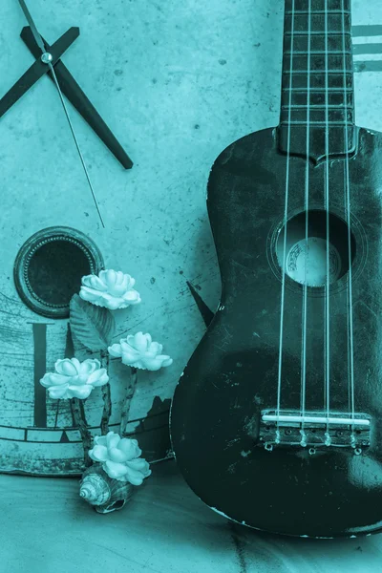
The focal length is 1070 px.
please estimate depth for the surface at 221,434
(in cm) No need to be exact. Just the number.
62
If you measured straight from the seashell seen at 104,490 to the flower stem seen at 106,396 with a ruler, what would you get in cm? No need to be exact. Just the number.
7
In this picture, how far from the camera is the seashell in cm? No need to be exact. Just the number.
65
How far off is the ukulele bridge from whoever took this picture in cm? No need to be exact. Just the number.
61
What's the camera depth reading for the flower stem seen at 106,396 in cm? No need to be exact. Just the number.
70
